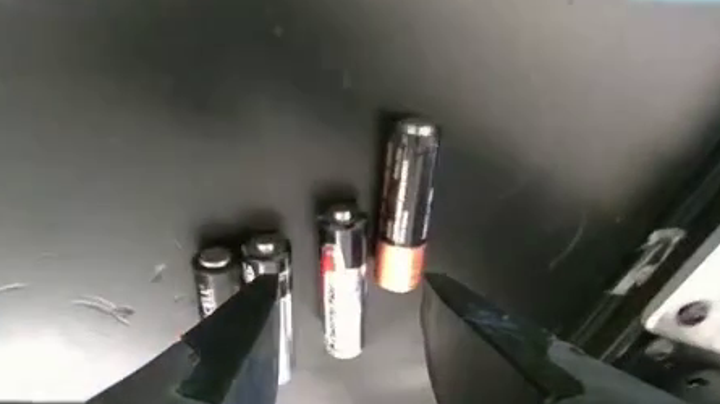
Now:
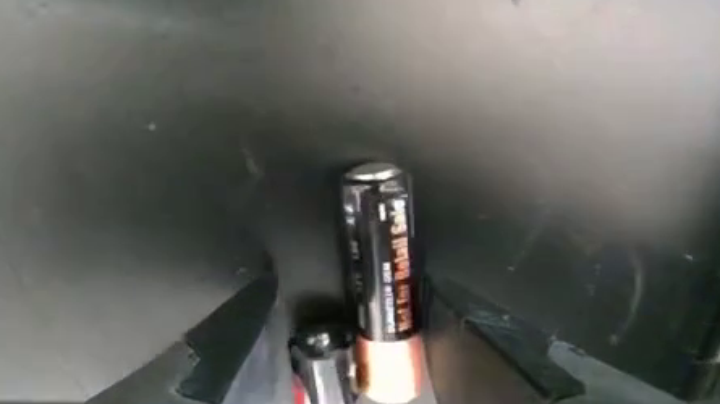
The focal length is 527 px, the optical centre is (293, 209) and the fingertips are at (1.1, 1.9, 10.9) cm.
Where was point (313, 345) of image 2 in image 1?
[338, 219]
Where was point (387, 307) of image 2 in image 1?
[407, 225]
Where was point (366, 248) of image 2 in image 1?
[400, 180]
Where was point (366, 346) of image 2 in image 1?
[384, 247]
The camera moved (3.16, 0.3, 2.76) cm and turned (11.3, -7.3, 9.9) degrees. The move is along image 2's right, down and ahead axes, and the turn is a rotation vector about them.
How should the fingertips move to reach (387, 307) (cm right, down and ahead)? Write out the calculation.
In image 1: (407, 225)
Lens distortion: small
Corrected for the turn = (407, 225) rotated by (-11.3, 7.3, -9.9) degrees = (493, 306)
Parallax in x = 493 - 387 = 106 px
Pixels from centre = 493 - 293 = 200 px
Depth = (focal length × move right - pixels from centre × move ahead) / parallax = (527 × 3.16 - 200 × 2.76) / 106 = (1665.32 - 552) / 106 = 1113.32 / 106 = 10.5 cm
Right of the camera = (x - centre x) × depth / focal length = (387 - 293) × 10.5 / 527 = 1.9 cm
Down from the camera = (y - centre y) × depth / focal length = (307 - 209) × 10.5 / 527 = 2.0 cm
From the fingertips = (right, down, depth) - fingertips = (1.9, 2.0, 10.5) - (1.1, 1.9, 10.9) = (0.8, 0.1, -0.4) cm
Between the fingers? yes
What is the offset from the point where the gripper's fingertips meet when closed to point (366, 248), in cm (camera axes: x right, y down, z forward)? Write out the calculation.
In image 1: (400, 180)
Lens distortion: small
Corrected for the turn = (400, 180) rotated by (-11.3, 7.3, -9.9) degrees = (475, 260)
Parallax in x = 475 - 366 = 109 px
Pixels from centre = 475 - 293 = 182 px
Depth = (focal length × move right - pixels from centre × move ahead) / parallax = (527 × 3.16 - 182 × 2.76) / 109 = (1665.32 - 502.32) / 109 = 1163 / 109 = 10.7 cm
Right of the camera = (x - centre x) × depth / focal length = (366 - 293) × 10.7 / 527 = 1.5 cm
Down from the camera = (y - centre y) × depth / focal length = (248 - 209) × 10.7 / 527 = 0.8 cm
From the fingertips = (right, down, depth) - fingertips = (1.5, 0.8, 10.7) - (1.1, 1.9, 10.9) = (0.4, -1.1, -0.2) cm
Between the fingers? maybe
